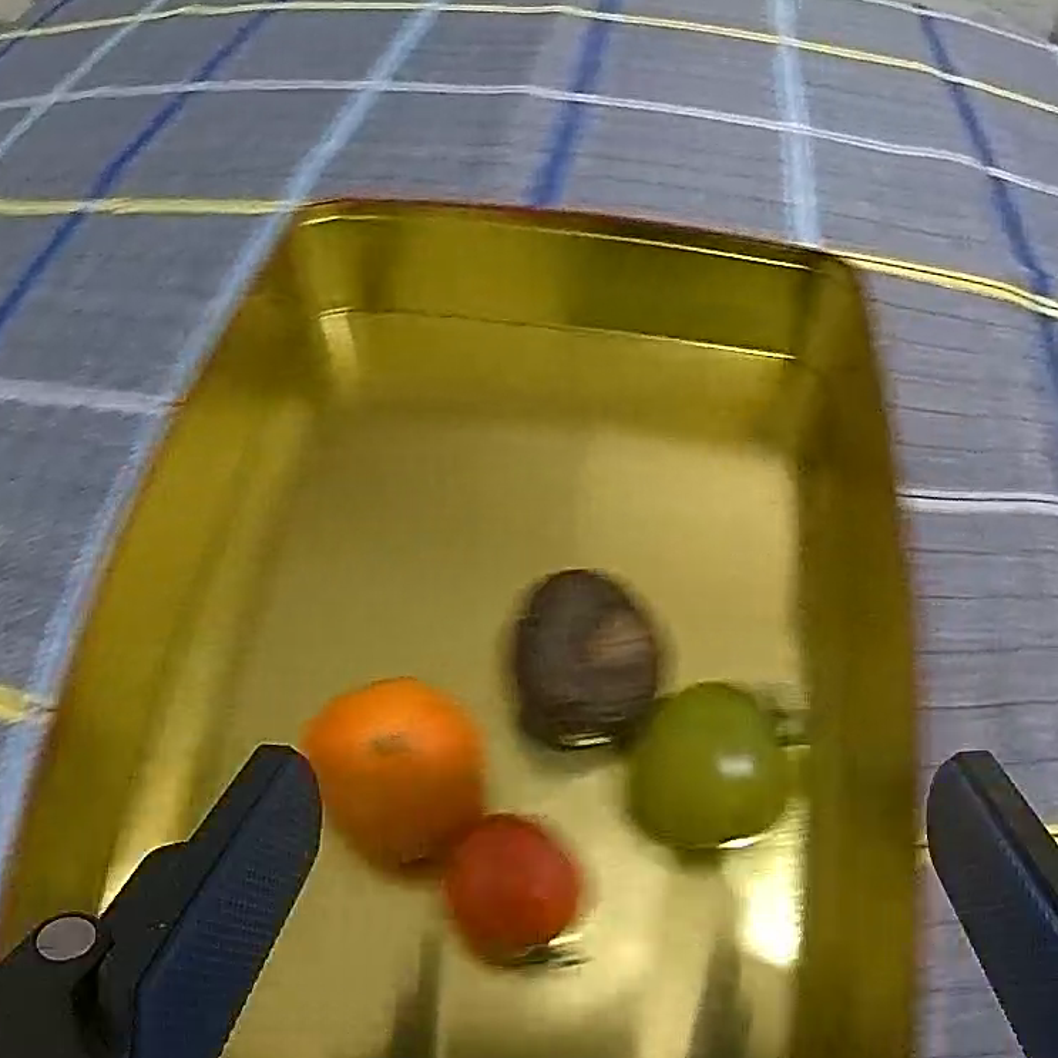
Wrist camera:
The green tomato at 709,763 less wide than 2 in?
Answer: yep
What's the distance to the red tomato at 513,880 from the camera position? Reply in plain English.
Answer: The depth is 6 in.
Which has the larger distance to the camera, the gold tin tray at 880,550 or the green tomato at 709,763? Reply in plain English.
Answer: the gold tin tray
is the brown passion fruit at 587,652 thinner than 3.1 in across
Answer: yep
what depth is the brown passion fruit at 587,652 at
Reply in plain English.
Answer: 8 in, roughly.
